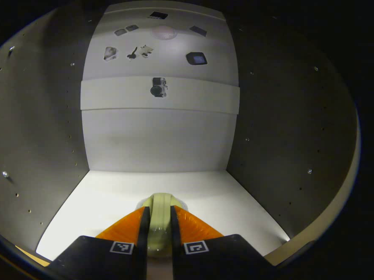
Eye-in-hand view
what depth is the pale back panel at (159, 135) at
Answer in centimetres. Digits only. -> 27.7
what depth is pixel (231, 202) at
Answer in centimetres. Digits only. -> 22.1
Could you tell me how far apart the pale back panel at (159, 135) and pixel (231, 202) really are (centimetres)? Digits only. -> 21.2
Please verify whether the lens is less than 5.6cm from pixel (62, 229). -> No.
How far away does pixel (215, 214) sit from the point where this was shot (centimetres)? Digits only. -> 19.0
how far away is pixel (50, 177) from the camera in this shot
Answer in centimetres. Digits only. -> 11.1
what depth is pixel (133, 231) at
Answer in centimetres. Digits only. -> 7.5
